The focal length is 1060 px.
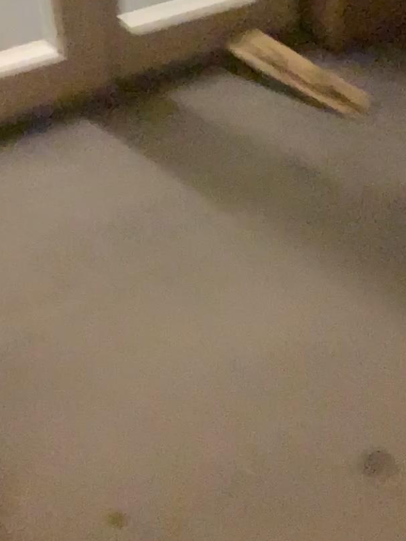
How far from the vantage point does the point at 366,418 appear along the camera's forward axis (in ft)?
5.75

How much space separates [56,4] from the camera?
8.17 feet

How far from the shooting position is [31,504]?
1.69 metres

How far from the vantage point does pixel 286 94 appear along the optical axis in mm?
2577

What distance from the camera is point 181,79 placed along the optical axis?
2678 millimetres

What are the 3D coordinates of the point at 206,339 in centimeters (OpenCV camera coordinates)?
(1, 12, 191)

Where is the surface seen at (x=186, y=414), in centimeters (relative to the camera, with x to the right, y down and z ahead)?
(-3, 24, 179)

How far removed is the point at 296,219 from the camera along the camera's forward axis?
7.12ft

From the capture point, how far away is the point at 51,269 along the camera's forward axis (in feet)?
6.84

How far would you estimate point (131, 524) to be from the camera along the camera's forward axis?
1630 millimetres

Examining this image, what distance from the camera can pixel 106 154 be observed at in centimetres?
233
